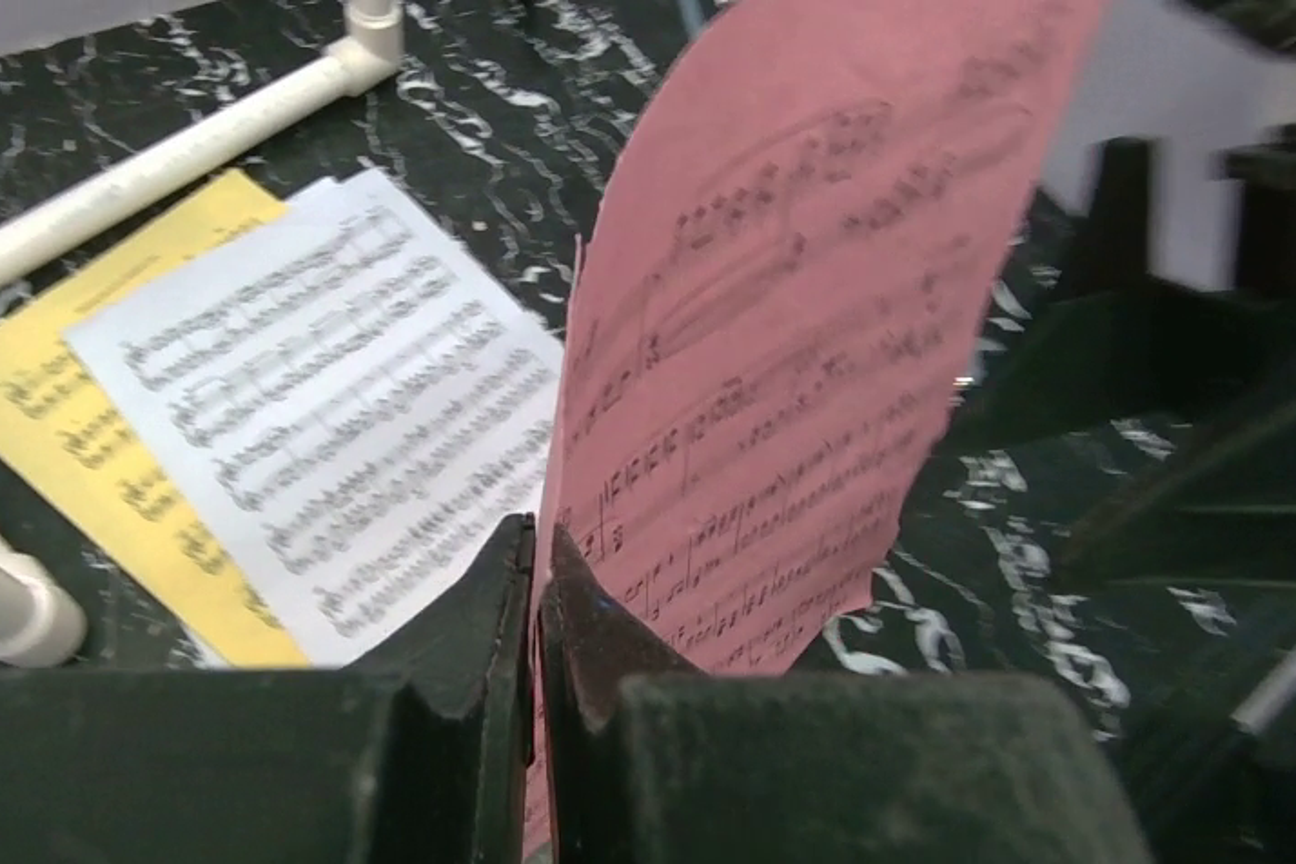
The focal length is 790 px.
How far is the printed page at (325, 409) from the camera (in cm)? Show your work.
Real size ≈ 20.6 cm
Edge pixels: (199, 505), (494, 282)
Size in the image = √((494 - 199)² + (505 - 282)²) = 370 px
Depth = focal length × real size / size in the image = 790 × 20.6 / 370 = 44.0 cm
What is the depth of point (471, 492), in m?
0.414
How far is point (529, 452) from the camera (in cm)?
42.7
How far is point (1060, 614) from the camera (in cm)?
43.9
